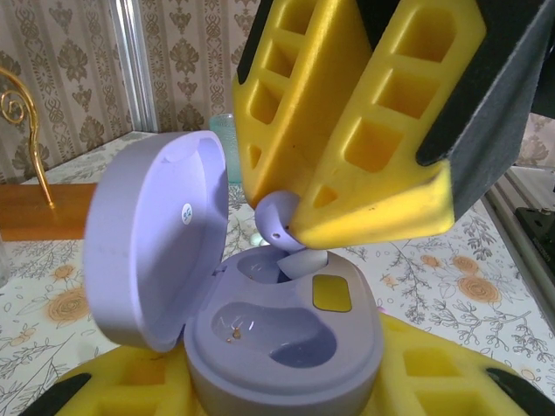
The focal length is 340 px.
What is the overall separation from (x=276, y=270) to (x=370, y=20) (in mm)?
73

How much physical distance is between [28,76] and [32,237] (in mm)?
303

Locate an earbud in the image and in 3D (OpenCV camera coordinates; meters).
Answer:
[280, 218], at (0.001, 0.003, 0.086)

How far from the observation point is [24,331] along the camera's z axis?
0.29m

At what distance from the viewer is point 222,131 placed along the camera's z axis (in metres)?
0.50

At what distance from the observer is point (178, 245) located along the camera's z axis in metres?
0.09

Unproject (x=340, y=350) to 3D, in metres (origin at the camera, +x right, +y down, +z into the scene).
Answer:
(0.011, 0.025, 0.059)

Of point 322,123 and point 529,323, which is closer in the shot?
point 322,123

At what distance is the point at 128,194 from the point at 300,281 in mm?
46

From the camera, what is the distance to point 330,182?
7.6 cm

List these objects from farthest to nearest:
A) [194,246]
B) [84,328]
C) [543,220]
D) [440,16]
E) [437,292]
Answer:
[543,220] > [437,292] > [84,328] > [194,246] > [440,16]

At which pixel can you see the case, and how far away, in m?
(287,357), 0.066 m

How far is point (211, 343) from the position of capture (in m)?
0.06

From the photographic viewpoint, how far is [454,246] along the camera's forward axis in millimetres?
412

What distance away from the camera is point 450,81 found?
60 millimetres

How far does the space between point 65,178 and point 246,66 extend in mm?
571

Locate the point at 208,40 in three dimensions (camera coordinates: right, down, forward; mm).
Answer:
(-142, -345, 699)

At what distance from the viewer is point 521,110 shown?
7.3 cm

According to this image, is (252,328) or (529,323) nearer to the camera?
(252,328)
